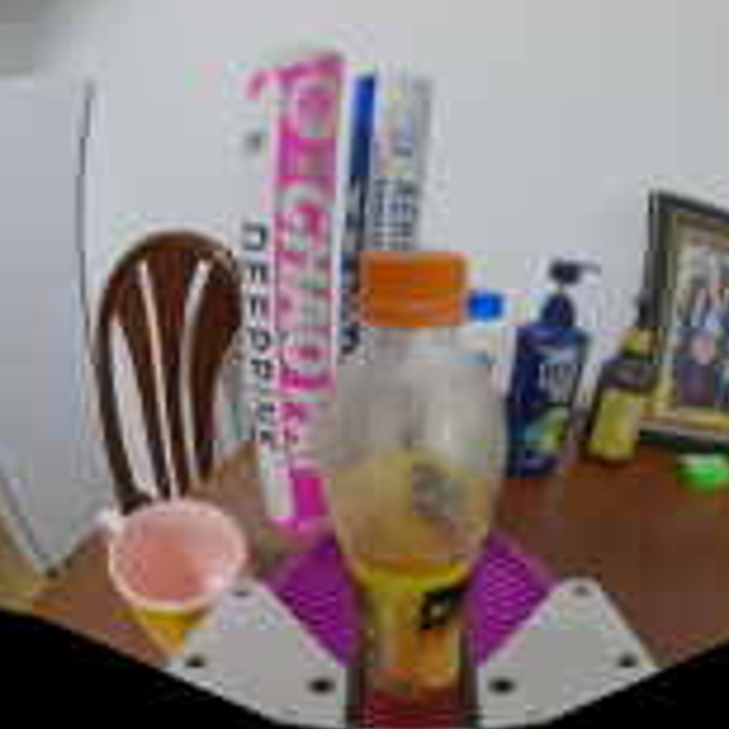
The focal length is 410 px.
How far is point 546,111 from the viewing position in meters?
0.466

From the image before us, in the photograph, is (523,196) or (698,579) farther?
(523,196)

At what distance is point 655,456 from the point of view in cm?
45.1

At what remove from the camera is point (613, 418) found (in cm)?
42.2

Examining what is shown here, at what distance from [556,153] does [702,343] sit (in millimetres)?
343

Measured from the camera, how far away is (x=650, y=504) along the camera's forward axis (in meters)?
0.366

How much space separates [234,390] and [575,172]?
0.729 m

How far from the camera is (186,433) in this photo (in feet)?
2.414

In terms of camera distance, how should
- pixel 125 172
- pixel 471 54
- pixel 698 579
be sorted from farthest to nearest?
pixel 125 172
pixel 471 54
pixel 698 579

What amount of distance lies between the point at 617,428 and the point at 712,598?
0.804 feet

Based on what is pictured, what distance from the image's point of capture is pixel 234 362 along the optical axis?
0.785 meters

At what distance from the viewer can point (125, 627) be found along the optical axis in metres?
0.234

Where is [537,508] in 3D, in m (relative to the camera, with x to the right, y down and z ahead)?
(0.177, 0.153, 0.387)

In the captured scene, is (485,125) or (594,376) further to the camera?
(594,376)

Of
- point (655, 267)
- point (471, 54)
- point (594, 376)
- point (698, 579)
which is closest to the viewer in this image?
point (698, 579)

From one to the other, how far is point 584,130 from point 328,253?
455mm

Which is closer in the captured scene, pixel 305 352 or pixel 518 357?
pixel 305 352

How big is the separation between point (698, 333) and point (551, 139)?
1.137 feet

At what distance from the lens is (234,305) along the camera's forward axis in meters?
0.618

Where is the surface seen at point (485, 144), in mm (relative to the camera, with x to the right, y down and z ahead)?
(167, -321, 520)

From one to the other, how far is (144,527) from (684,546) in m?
0.484

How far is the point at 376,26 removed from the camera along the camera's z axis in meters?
0.495

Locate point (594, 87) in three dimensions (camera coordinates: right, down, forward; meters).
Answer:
(0.315, -0.403, 0.422)
